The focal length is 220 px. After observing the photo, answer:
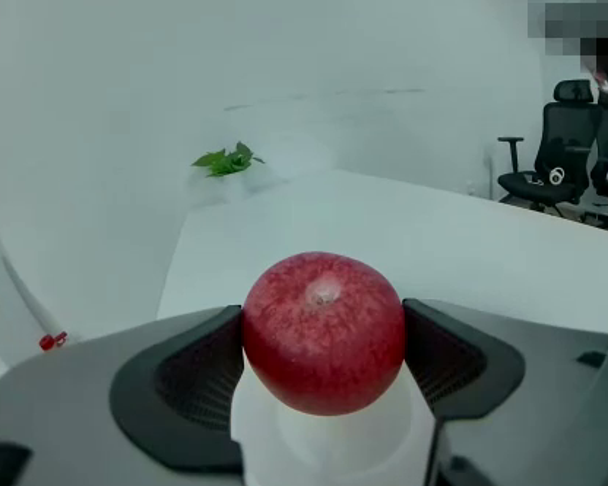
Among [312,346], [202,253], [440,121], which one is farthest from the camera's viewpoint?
[440,121]

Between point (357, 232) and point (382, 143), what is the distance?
76.5 cm

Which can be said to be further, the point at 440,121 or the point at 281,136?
the point at 440,121

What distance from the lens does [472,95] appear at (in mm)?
1088

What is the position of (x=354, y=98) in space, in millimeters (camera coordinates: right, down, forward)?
(216, -625, 808)

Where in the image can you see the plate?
(325, 457)

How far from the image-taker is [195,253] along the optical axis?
0.449 meters

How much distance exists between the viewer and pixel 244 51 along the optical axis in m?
0.587

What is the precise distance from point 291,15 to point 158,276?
1.144 m

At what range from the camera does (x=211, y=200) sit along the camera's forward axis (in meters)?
0.760

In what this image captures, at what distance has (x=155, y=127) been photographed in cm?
59.2

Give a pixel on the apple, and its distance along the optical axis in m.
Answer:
(325, 332), 0.071 m

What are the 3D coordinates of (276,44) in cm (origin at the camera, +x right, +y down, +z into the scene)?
(-11.4, -72.5, 61.0)

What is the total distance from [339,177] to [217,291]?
1.926 ft

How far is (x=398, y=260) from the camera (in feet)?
1.024

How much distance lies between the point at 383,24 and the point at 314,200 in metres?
0.994

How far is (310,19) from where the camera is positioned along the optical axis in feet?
1.970

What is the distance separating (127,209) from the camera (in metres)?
0.658

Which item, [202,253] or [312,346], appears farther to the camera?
[202,253]
